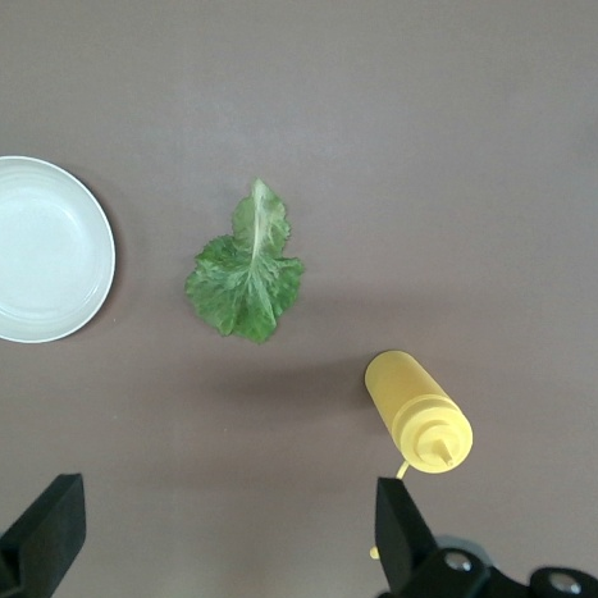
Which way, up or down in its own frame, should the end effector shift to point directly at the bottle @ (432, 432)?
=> down
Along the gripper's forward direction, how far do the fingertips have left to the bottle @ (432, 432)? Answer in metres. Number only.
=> 0.232
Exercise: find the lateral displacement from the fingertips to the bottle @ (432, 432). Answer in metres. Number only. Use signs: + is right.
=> 0.147
